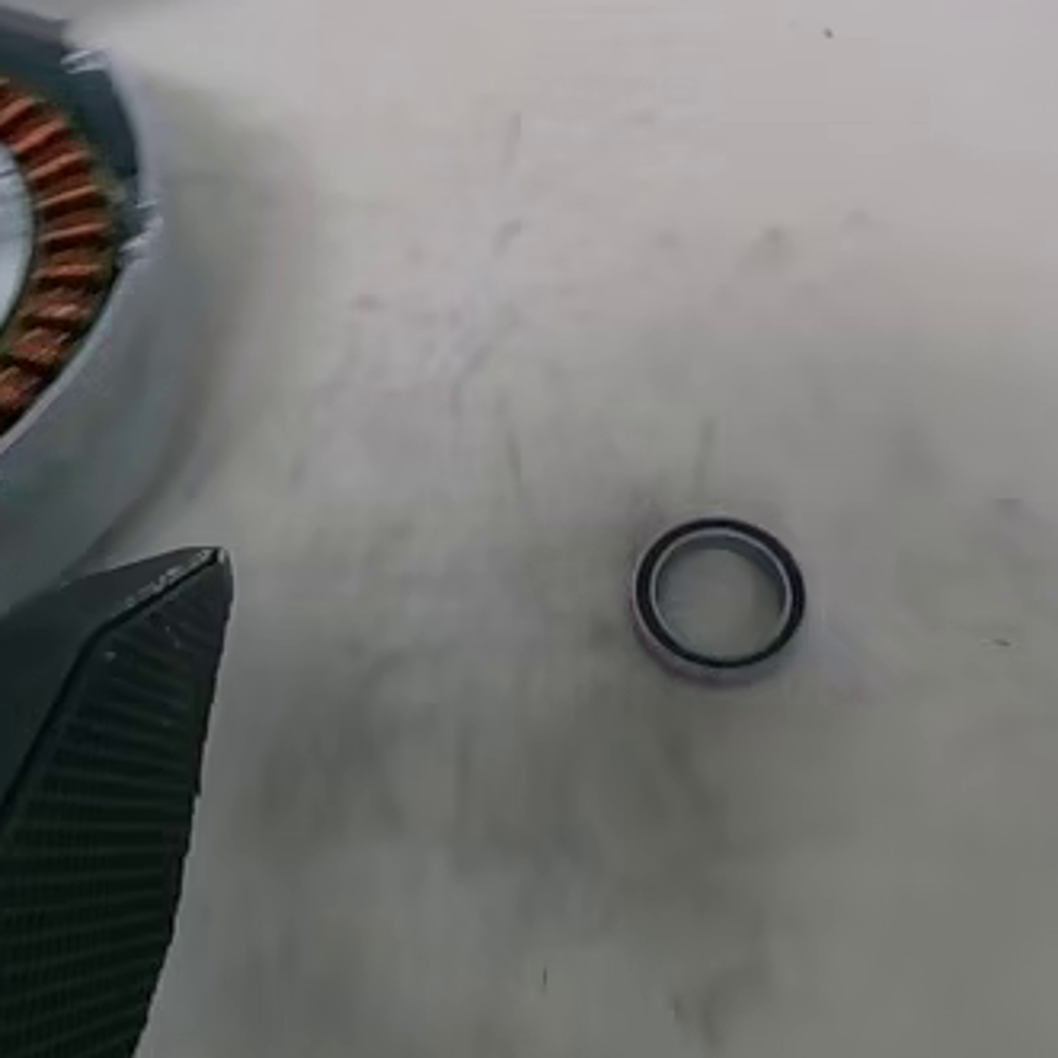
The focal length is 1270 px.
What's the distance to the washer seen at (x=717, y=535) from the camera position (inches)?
6 in
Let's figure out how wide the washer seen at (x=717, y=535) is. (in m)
0.02 m
